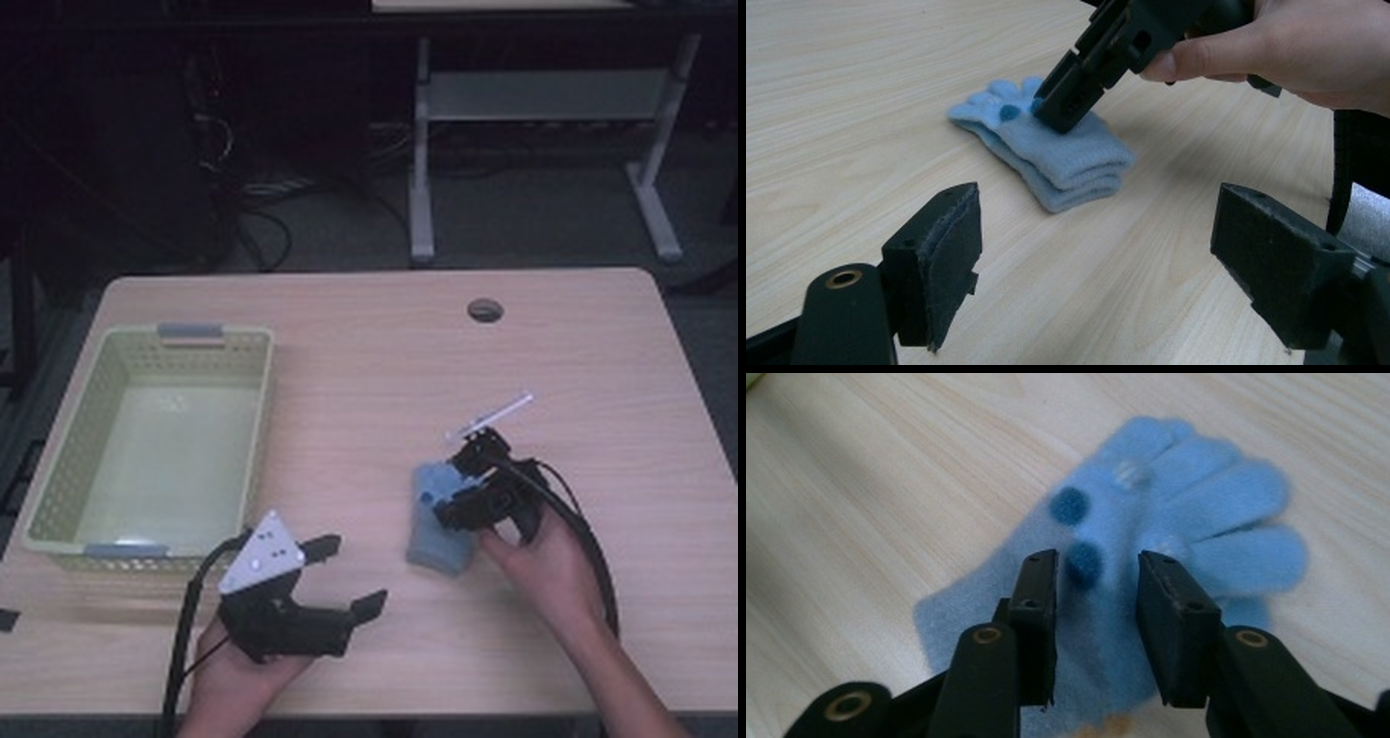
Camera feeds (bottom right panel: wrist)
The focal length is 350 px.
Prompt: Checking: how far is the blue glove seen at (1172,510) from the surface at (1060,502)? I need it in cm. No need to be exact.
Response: 4 cm

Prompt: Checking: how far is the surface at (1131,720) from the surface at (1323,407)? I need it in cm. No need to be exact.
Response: 14 cm

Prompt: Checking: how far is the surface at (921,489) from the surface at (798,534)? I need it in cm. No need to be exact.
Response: 6 cm

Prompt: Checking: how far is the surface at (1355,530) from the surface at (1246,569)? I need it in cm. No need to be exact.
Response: 4 cm

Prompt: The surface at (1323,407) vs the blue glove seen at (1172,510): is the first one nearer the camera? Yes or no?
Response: No

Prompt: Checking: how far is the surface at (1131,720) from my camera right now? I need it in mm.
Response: 124 mm

